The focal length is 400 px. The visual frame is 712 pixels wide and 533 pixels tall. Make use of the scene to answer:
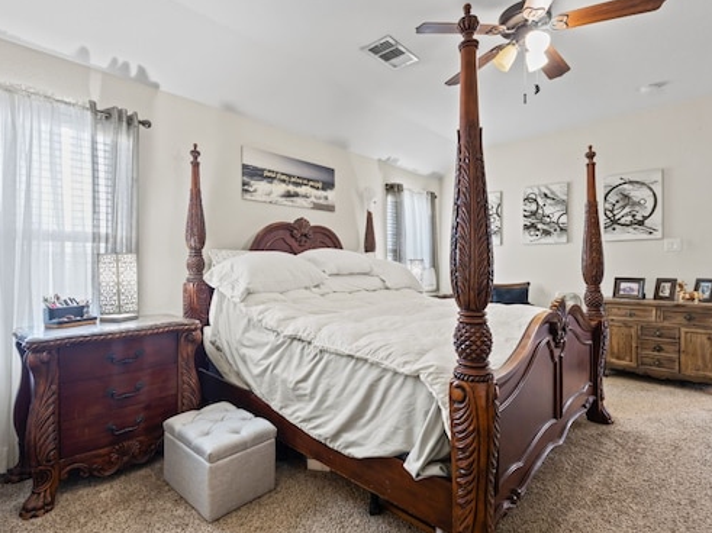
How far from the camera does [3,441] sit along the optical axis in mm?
2109

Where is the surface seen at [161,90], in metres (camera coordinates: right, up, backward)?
(-1.36, 1.23, -2.81)

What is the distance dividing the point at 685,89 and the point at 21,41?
16.2 feet

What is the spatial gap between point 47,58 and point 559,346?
3261 millimetres

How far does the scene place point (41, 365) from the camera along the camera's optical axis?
1.80 metres

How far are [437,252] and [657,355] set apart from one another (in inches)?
104

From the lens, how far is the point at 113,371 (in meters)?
2.05

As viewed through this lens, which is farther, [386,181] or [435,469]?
[386,181]

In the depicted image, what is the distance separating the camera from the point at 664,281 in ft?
12.6

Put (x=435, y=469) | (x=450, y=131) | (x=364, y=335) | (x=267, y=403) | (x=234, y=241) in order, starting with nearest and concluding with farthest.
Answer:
(x=435, y=469) < (x=364, y=335) < (x=267, y=403) < (x=234, y=241) < (x=450, y=131)

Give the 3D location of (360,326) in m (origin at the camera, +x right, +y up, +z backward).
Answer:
(0.02, -0.30, -1.98)

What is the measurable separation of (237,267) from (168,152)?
101 cm

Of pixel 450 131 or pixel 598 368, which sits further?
pixel 450 131

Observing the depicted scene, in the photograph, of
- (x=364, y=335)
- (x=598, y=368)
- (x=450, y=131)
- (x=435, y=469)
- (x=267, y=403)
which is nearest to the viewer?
(x=435, y=469)

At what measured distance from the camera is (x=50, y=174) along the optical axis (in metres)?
2.28

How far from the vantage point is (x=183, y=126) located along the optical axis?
293cm

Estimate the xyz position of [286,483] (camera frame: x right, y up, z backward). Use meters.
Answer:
(-0.35, -1.10, -2.04)

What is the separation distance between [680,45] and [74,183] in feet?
13.5

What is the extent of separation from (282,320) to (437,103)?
268cm

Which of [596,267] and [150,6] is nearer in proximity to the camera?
[150,6]

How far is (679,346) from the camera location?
3542 mm

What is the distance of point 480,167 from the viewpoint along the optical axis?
131 cm

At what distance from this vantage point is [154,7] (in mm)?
2230
